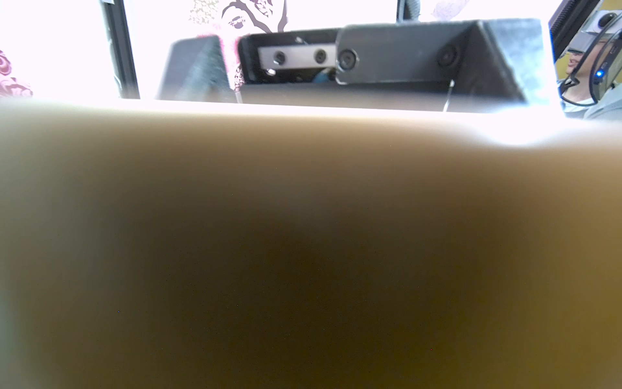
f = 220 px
* **camera range to the point at column 93, row 26:** 55.8 cm
* **the point at column 123, row 52 distance from lens:** 61.7 cm
* **less depth (the point at column 204, row 44 vs the point at column 103, row 66):** the point at column 204, row 44
* **the point at column 103, row 66 → the point at column 93, row 26 length:** 9.2 cm
* **d(the point at column 195, row 40, the point at column 204, row 44):** 0.5 cm
* **camera depth of the point at column 195, row 40:** 8.1 cm
